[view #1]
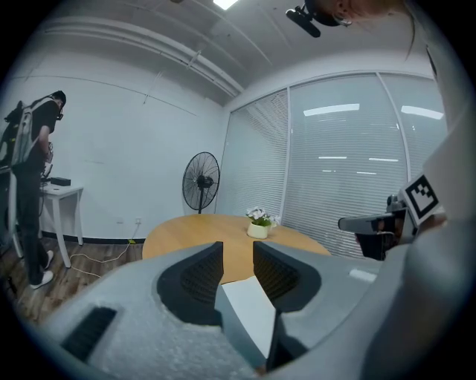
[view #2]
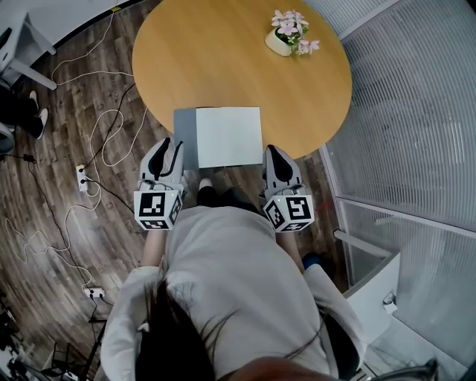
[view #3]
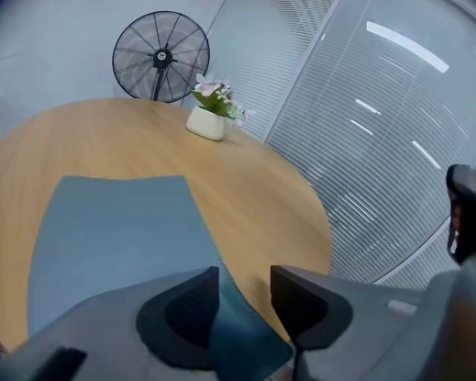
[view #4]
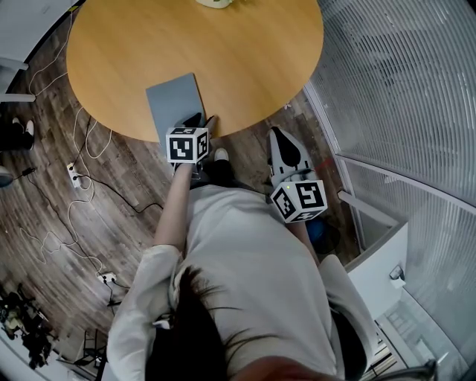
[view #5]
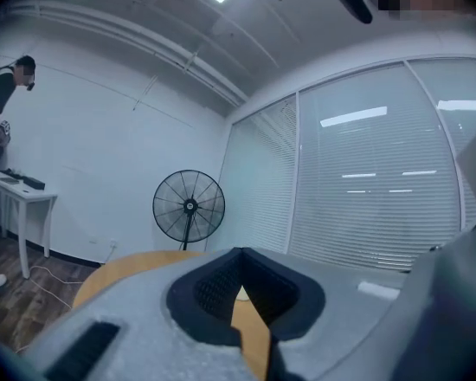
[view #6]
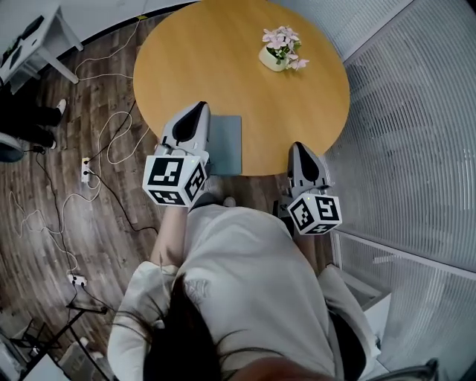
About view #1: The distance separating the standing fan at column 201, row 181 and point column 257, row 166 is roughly 0.73 m.
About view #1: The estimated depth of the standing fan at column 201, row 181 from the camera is 1.44 m.
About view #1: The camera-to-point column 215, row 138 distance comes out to 1.99 m.
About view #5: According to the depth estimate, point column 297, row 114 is 1.06 m from the camera.
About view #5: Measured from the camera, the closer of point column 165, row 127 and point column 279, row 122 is point column 279, row 122.
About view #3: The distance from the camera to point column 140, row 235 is 0.11 m.
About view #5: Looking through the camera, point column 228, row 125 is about 2.02 m away.
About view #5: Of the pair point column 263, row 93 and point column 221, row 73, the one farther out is point column 221, row 73.
